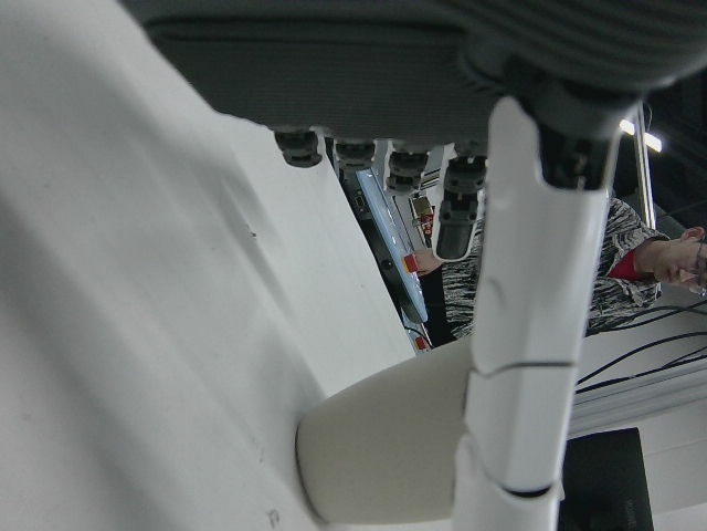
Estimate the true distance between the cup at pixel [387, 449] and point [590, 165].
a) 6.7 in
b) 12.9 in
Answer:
a
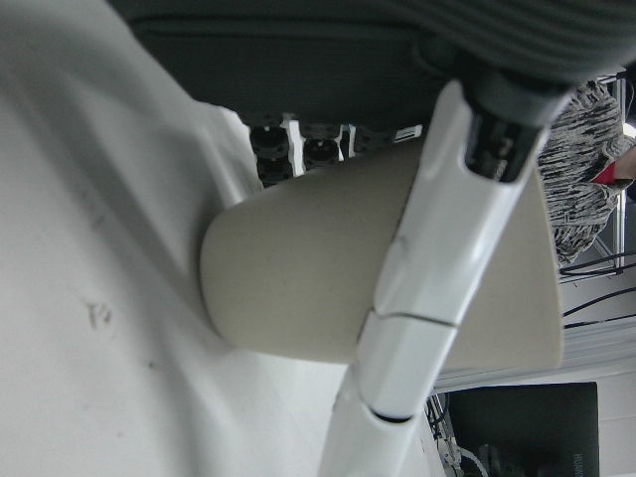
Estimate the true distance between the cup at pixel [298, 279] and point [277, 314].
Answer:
0.6 in
